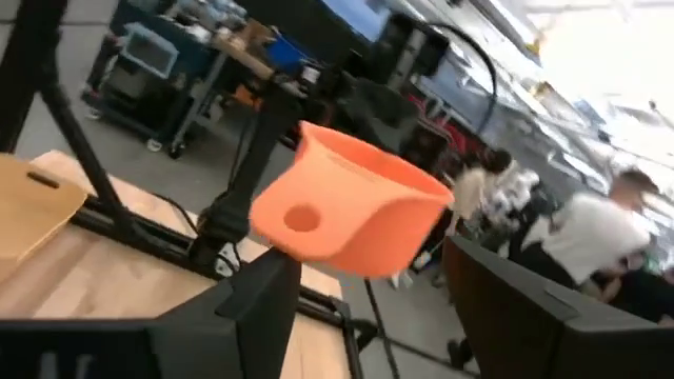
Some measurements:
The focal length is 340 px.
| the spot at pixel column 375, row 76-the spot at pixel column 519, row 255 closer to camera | The spot at pixel column 375, row 76 |
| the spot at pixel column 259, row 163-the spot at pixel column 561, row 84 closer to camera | The spot at pixel column 259, row 163 |
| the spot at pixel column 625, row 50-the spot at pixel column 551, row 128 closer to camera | The spot at pixel column 625, row 50 |
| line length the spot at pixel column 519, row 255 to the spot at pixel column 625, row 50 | 2.12 meters |
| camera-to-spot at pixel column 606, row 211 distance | 2.22 meters |
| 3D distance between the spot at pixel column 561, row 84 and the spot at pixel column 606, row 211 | 2.42 meters |
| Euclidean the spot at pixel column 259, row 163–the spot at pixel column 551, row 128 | 4.83 meters |
